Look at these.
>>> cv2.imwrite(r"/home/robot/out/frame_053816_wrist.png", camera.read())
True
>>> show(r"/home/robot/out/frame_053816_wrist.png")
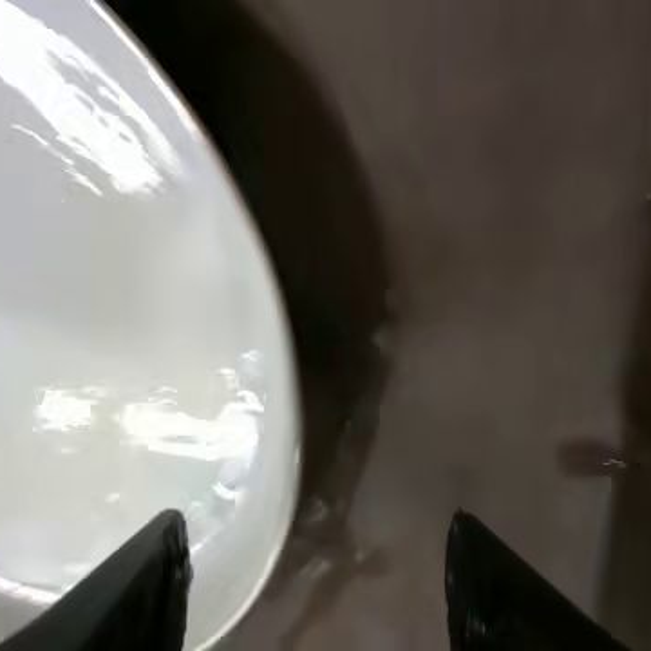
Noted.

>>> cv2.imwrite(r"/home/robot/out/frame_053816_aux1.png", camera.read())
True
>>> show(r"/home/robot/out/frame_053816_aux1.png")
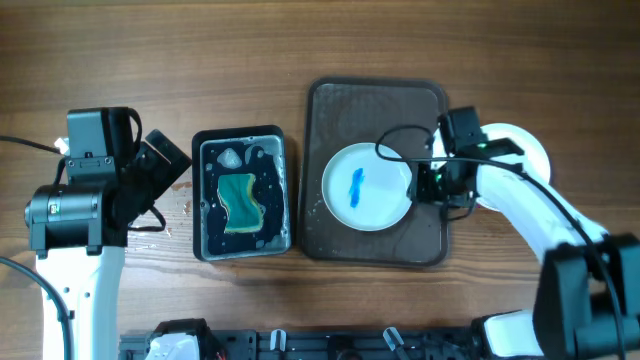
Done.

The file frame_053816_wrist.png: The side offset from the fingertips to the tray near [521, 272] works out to four centimetres to the right.
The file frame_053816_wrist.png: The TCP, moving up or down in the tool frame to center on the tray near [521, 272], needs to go four centimetres up.
